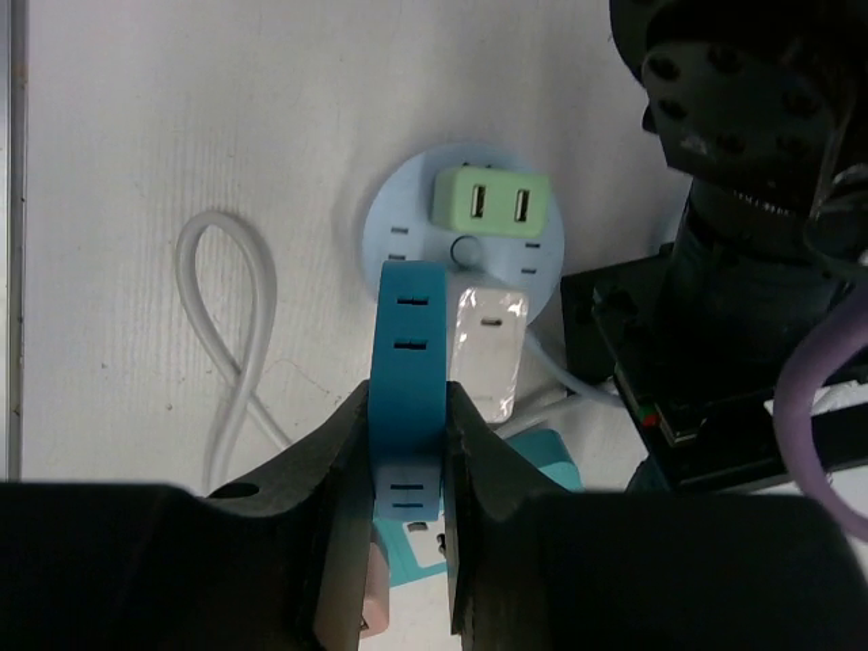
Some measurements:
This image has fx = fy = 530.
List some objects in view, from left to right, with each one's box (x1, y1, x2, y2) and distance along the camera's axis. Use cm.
1. white cable: [175, 212, 292, 492]; 28.0 cm
2. round white power strip: [362, 144, 564, 321]; 27.6 cm
3. green plug adapter: [431, 165, 551, 239]; 24.7 cm
4. white plug adapter: [448, 271, 529, 423]; 25.2 cm
5. white cable: [495, 395, 583, 439]; 30.8 cm

